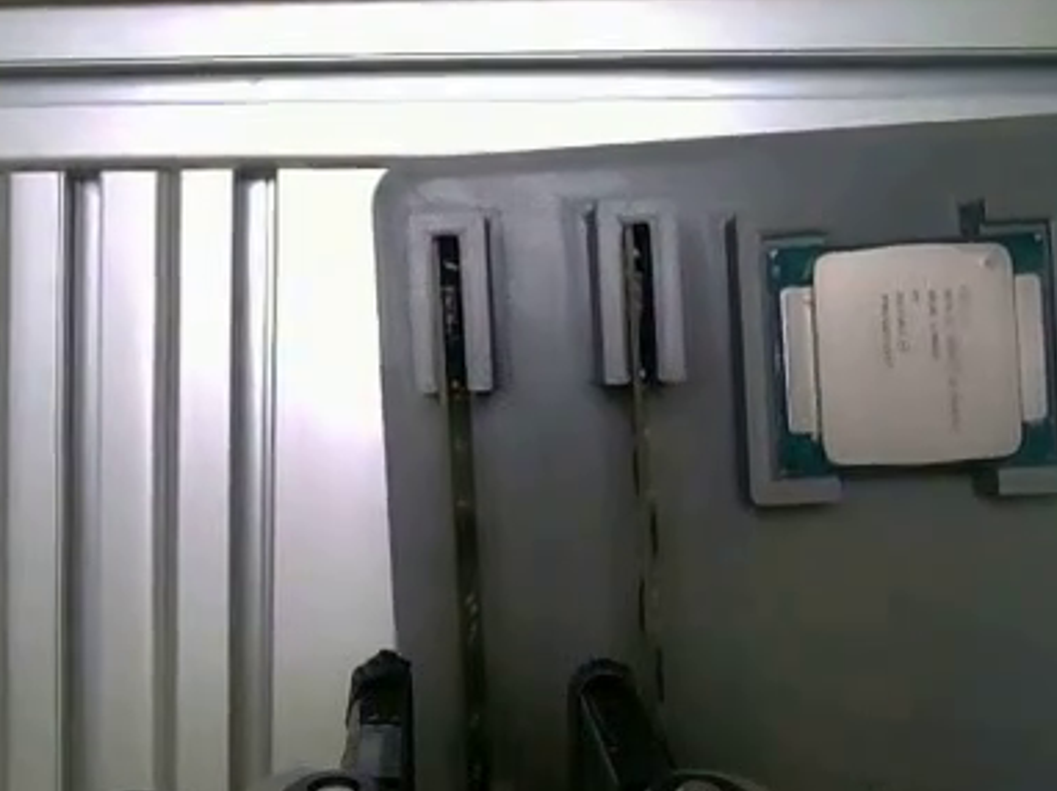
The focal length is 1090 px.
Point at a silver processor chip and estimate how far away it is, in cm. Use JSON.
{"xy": [914, 322], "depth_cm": 20.7}
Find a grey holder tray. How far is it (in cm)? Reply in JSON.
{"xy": [939, 634], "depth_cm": 21.9}
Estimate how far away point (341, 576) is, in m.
0.239
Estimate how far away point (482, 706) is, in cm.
22.4
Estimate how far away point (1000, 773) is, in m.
0.218
